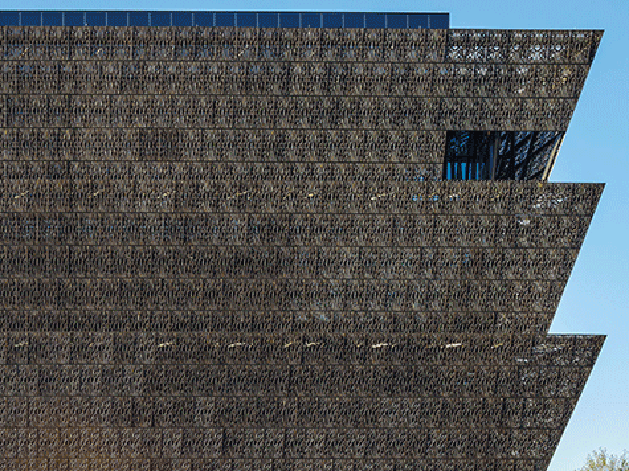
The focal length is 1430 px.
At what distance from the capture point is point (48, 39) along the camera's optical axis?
68389 millimetres

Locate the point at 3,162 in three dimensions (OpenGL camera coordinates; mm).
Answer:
(-14980, 3595, -68089)

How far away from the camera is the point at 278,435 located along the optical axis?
2855 inches

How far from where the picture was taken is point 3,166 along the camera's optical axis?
224 feet

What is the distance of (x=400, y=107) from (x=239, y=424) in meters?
17.6

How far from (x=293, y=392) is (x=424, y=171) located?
12.7 m

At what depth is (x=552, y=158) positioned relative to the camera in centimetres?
7828

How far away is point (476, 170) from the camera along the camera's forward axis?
8085 centimetres

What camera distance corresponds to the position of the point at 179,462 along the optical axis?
72105mm

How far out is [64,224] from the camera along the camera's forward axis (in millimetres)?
69069

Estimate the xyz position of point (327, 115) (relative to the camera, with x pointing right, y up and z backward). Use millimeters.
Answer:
(557, 5836, -71089)

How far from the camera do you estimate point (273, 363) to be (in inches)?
2816

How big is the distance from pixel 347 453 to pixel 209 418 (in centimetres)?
728

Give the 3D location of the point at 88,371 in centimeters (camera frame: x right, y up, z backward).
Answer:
(-1118, -673, -7018)

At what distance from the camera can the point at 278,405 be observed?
72.1 meters

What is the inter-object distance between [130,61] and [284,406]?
740 inches

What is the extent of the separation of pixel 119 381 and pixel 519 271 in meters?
20.5

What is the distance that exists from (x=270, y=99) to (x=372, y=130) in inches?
204
